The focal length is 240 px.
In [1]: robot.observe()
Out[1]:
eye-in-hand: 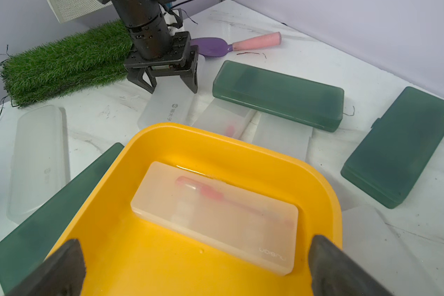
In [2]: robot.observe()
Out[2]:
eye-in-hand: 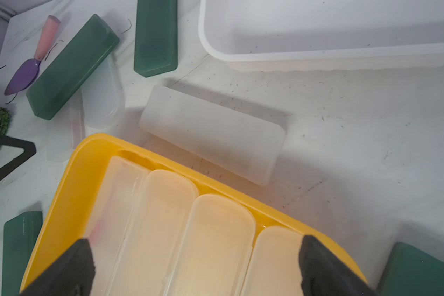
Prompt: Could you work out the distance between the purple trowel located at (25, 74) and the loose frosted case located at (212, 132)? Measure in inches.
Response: ~20.0 inches

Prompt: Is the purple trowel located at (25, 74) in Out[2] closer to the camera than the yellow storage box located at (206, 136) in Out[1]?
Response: No

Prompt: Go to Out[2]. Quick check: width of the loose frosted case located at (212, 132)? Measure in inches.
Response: ~2.6 inches

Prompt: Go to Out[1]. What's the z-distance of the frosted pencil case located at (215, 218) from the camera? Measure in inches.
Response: ~10.8 inches

